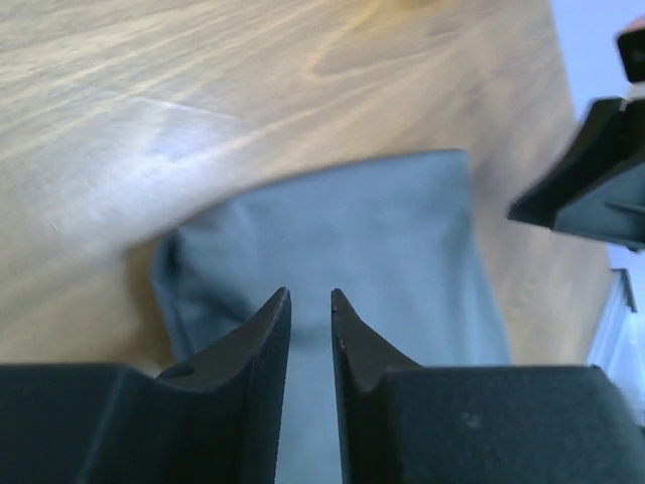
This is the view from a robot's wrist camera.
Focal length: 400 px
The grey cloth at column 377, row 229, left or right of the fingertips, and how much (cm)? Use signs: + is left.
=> -4.1
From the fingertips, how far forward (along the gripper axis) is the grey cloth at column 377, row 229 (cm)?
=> 9.3
